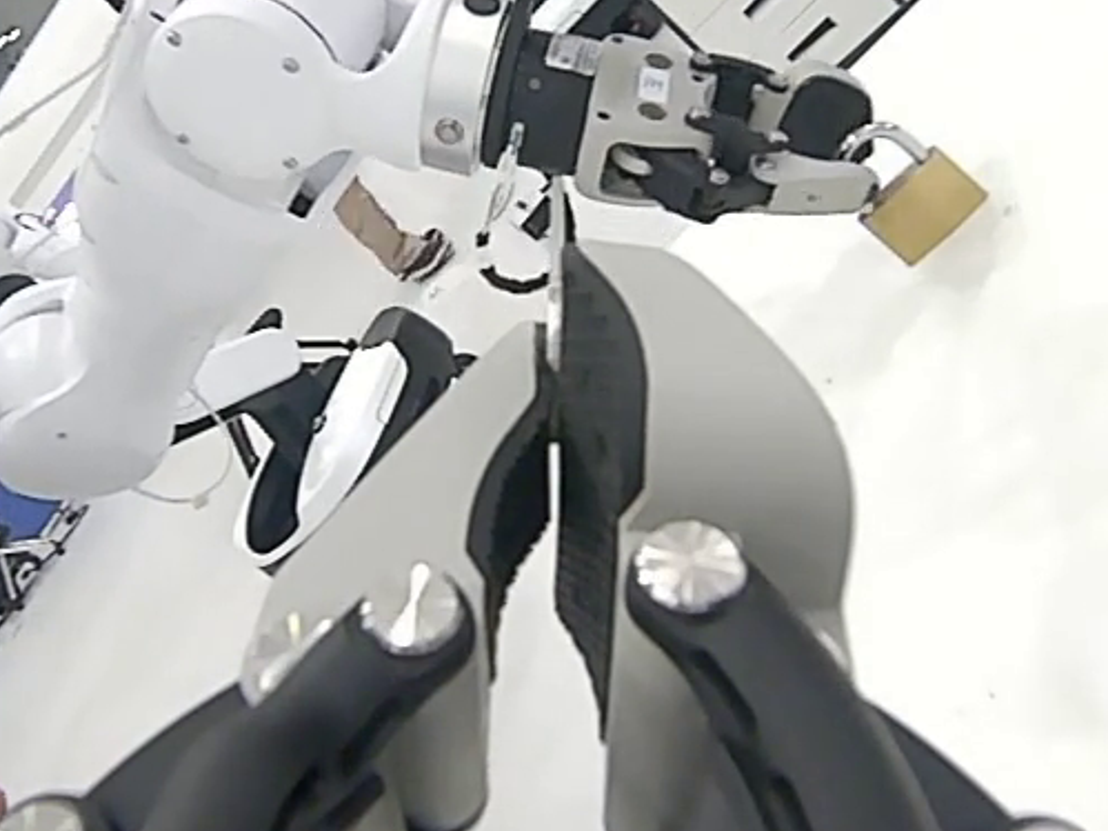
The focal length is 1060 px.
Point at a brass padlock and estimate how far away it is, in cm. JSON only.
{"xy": [911, 212], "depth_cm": 45.5}
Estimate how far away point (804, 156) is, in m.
0.442
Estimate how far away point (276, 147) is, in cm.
47.5
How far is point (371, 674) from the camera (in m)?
0.093
